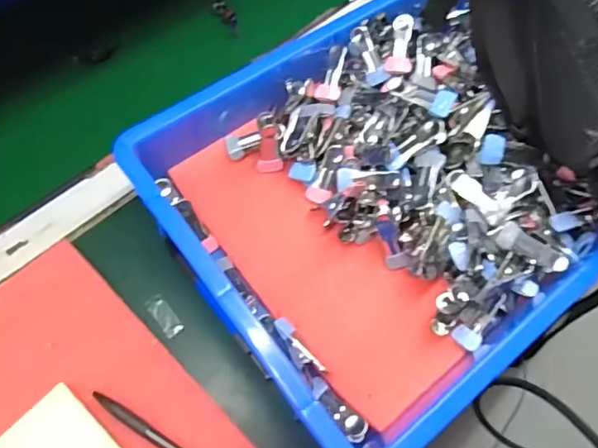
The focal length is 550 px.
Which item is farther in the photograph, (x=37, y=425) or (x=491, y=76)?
(x=491, y=76)

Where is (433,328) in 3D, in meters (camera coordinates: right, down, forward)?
(0.104, 0.080, 0.434)

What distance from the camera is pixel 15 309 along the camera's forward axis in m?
0.412

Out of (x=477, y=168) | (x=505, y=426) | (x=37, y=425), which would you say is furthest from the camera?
(x=505, y=426)

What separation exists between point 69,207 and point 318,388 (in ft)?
0.822

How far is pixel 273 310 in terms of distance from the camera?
43.2 centimetres

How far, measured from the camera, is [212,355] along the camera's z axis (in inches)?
17.25

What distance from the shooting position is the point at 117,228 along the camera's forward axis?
455 millimetres

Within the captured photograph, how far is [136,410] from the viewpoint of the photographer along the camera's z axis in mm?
385

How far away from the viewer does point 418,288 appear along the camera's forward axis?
445 mm

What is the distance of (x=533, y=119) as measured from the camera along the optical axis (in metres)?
0.436

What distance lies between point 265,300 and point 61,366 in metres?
0.155

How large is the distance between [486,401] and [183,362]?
3.033ft

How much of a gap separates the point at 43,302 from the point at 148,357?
9.3cm

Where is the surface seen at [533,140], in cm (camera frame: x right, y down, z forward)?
(18.6, -6.7, 43.7)

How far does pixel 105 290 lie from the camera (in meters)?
0.421

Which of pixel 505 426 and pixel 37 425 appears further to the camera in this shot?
pixel 505 426

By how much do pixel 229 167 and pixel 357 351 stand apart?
0.184 meters

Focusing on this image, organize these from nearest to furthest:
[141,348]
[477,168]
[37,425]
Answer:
1. [37,425]
2. [141,348]
3. [477,168]

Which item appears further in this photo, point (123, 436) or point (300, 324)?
point (300, 324)

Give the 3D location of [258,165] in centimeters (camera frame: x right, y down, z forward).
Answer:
(-3.6, -5.1, 46.9)

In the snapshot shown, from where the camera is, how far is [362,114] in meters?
0.469

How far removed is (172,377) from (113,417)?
0.047 metres
